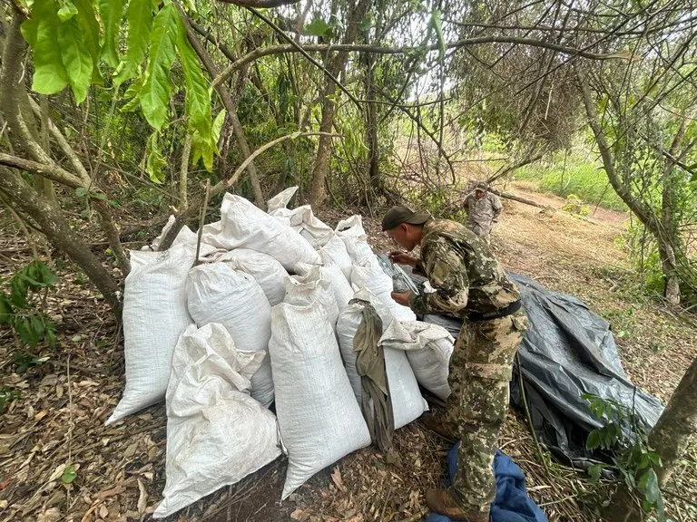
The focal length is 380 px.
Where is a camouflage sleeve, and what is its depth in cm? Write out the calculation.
Pixel: (442, 280)
Opposite edges: (440, 313), (445, 238)
Size in the image = √((445 - 440)² + (313 - 238)²) = 75 px
Actual size ≈ 35.7 cm
Depth = focal length × actual size / size in the image = 380 × 35.7 / 75 = 180.9 cm
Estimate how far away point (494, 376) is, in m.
1.902
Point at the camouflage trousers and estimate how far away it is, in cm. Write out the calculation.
Pixel: (480, 401)
Opposite edges: (467, 507), (491, 320)
Size in the image = √((491 - 467)² + (507 - 320)²) = 189 px
Actual size ≈ 93.8 cm
Depth = focal length × actual size / size in the image = 380 × 93.8 / 189 = 188.6 cm
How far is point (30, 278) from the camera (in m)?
1.767
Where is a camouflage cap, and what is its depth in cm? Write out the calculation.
Pixel: (402, 217)
Opposite edges: (382, 219), (429, 216)
Size in the image = √((429 - 382)² + (219 - 216)²) = 47 px
Actual size ≈ 25.5 cm
Depth = focal length × actual size / size in the image = 380 × 25.5 / 47 = 206.2 cm
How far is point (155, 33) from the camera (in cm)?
79.3
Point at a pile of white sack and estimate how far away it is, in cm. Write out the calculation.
Pixel: (265, 345)
Opposite edges: (126, 386), (439, 326)
Size in the image = √((439 - 126)² + (386 - 326)²) = 319 px
Actual size ≈ 160.2 cm
Depth = focal length × actual size / size in the image = 380 × 160.2 / 319 = 190.8 cm
